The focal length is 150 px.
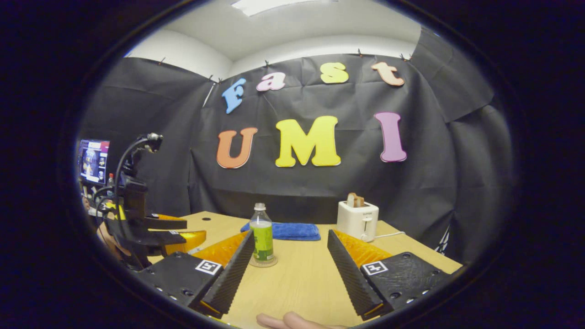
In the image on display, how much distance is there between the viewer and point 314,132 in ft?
2.708

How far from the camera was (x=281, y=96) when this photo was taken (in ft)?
3.137

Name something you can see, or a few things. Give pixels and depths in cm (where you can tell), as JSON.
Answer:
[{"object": "monitor", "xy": [93, 161]}, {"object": "bottle", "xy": [263, 235], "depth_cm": 35.7}]

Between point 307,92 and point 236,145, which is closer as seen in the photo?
point 307,92

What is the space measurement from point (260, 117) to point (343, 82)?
0.678 m

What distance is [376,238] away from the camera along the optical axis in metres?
0.471

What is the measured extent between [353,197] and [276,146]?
0.569 m

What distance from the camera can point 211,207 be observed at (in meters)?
1.028

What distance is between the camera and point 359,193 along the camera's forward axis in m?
0.698

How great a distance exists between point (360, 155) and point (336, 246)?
691 millimetres

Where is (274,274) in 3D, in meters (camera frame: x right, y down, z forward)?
(-0.053, 0.337, 0.302)

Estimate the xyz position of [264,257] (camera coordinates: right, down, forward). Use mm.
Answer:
(-88, 300, 353)

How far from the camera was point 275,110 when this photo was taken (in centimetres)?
95.5

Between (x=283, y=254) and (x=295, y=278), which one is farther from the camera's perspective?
(x=283, y=254)

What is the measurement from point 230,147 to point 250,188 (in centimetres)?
41.2

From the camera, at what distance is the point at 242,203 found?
92.3 cm

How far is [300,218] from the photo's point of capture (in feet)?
2.596
